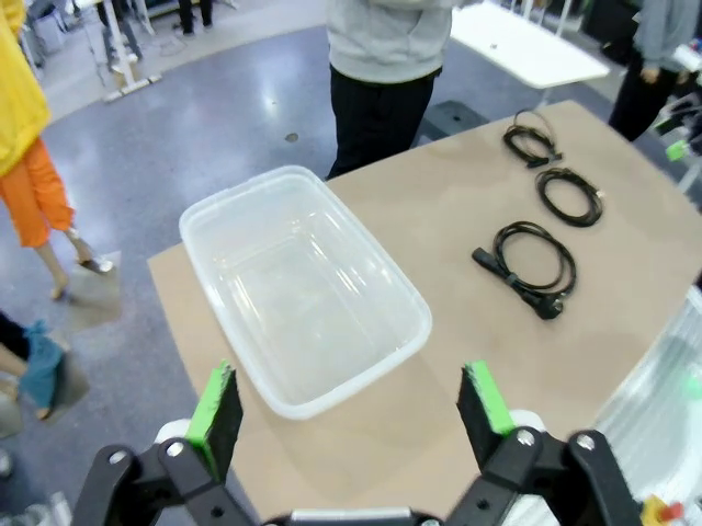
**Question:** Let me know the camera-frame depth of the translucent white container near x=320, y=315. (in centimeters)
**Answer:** 56.2 cm.

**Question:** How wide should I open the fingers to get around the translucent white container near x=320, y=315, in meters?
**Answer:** 0.214 m.

